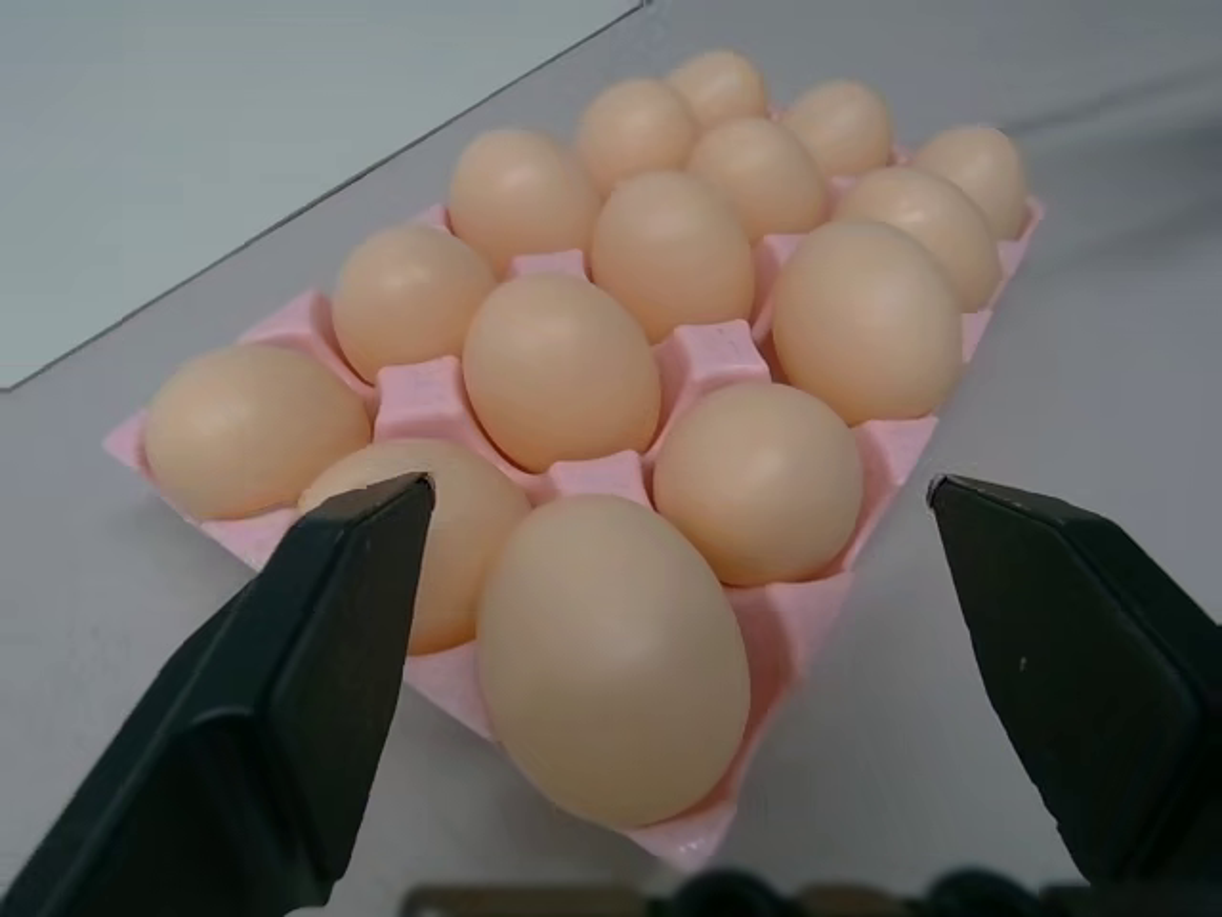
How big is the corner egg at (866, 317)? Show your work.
True size ≈ 4.2 cm
Endpoints: (863, 225), (871, 420)
Size in pixels = √((871 - 863)² + (420 - 225)²) = 195 px
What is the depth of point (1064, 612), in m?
0.075
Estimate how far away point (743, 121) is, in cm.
20.3
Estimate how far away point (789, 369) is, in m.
0.161
